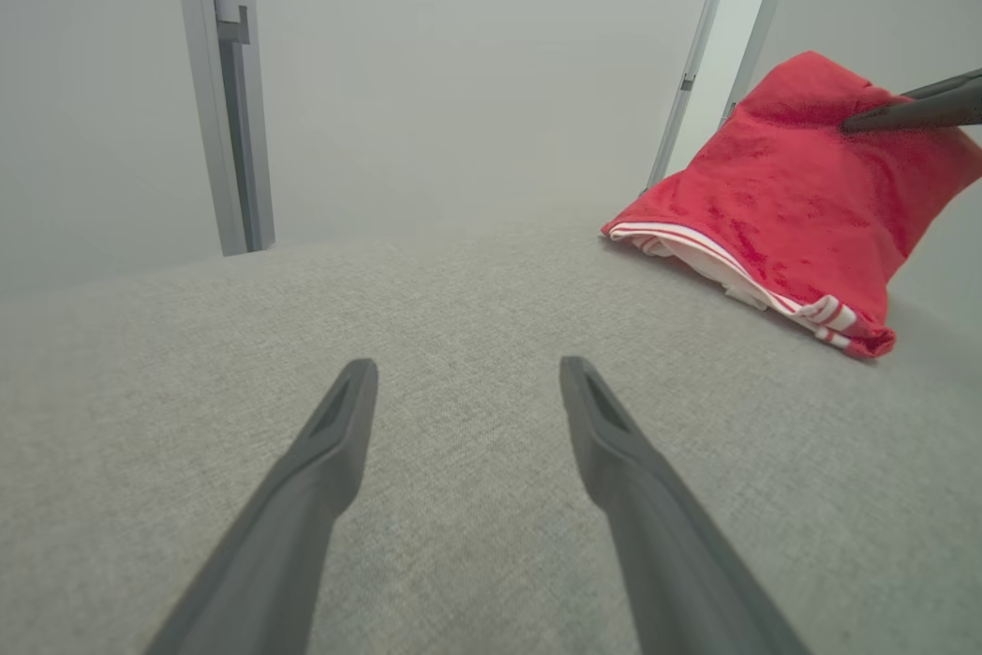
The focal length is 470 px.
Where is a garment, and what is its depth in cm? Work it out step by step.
Position in the image: (825, 239)
Edge pixels: (741, 299), (861, 77)
Span in the image = sqrt((861 - 741)^2 + (299 - 77)^2) = 252 px
True span ≈ 17.1 cm
Depth = focal length * true span / span in the image = 470 * 17.1 / 252 = 31.9 cm
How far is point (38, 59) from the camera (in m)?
0.368
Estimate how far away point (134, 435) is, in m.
0.158
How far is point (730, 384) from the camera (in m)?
0.236
